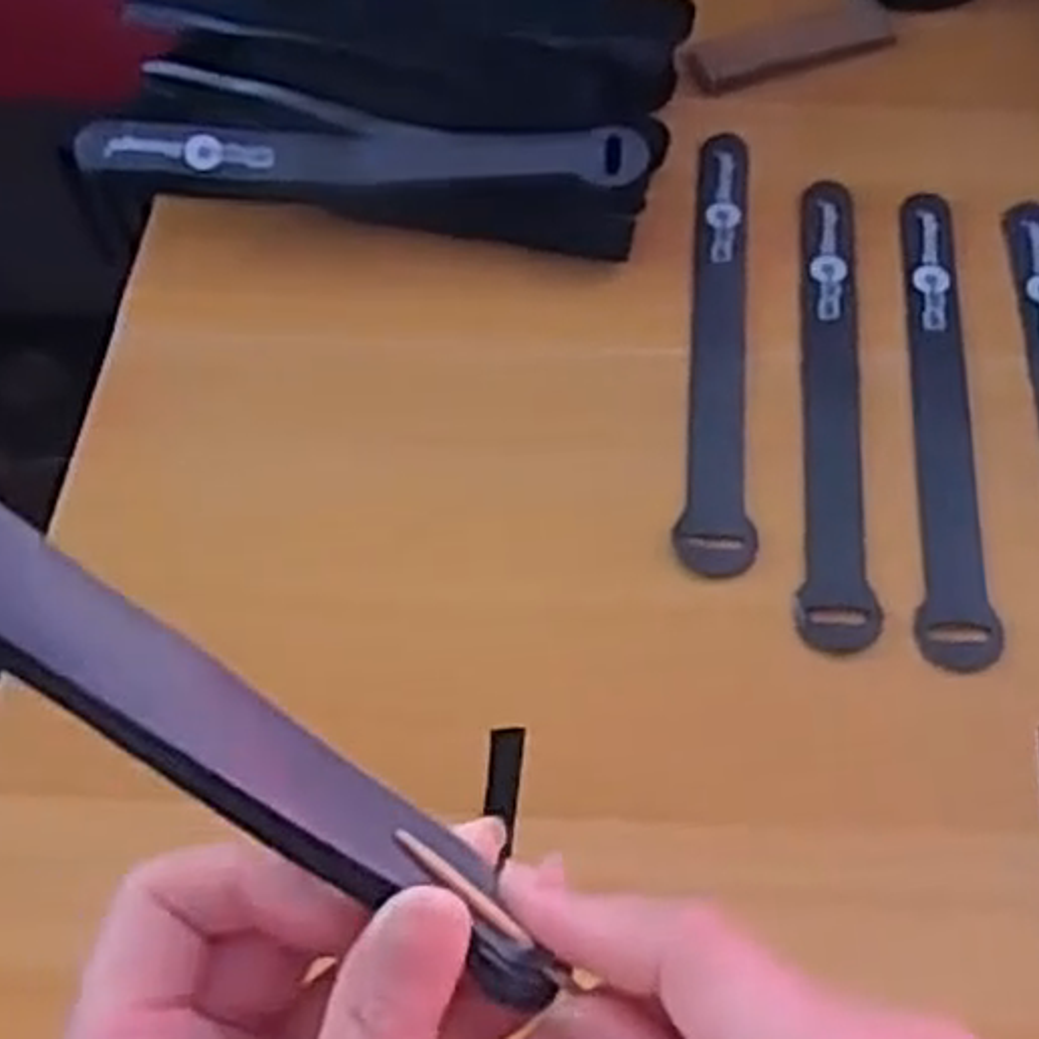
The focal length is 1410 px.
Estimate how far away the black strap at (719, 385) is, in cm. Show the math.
Endpoints: (716, 134), (714, 580)
True size ≈ 15.7 cm
Size in the image = √((716 − 714)² + (580 − 134)²) = 446 px
Distance = focal length × true size / size in the image = 1410 × 15.7 / 446 = 49.6 cm
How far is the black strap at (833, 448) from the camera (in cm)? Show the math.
Endpoints: (839, 184), (836, 655)
True size ≈ 16.1 cm
Size in the image = √((839 − 836)² + (655 − 184)²) = 471 px
Distance = focal length × true size / size in the image = 1410 × 16.1 / 471 = 48.2 cm
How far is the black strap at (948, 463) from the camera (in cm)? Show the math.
Endpoints: (945, 201), (960, 673)
True size ≈ 16.0 cm
Size in the image = √((960 − 945)² + (673 − 201)²) = 472 px
Distance = focal length × true size / size in the image = 1410 × 16.0 / 472 = 47.8 cm
